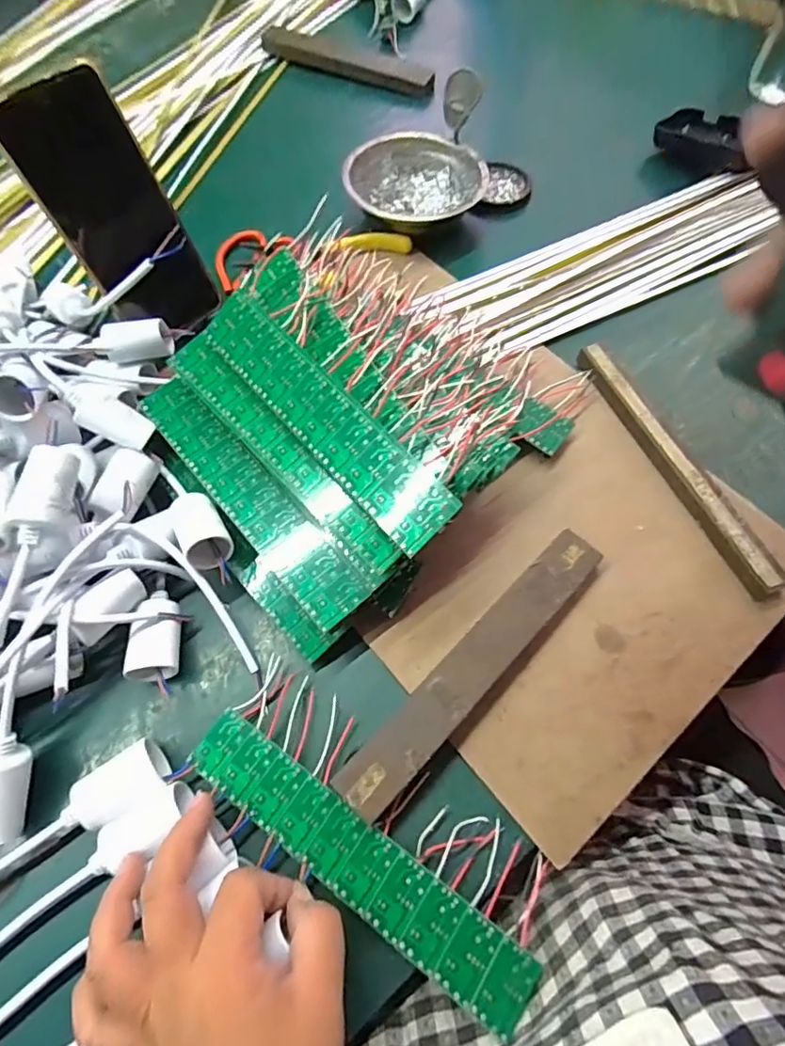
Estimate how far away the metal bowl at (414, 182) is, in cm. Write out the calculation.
Edges: (342, 182), (487, 182)
True span ≈ 13.8 cm
Span in the image = 487 − 342 = 145 px
Focal length ≈ 540 px
Distance from the camera = focal length × true span ÷ span in the image = 540 × 13.8 ÷ 145 = 51.4 cm
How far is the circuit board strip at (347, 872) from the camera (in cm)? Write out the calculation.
Edges: (203, 737), (528, 1006)
True span ≈ 21.7 cm
Span in the image = √((528 − 203)² + (1006 − 737)²) = 422 px
Distance from the camera = focal length × true span ÷ span in the image = 540 × 21.7 ÷ 422 = 27.8 cm
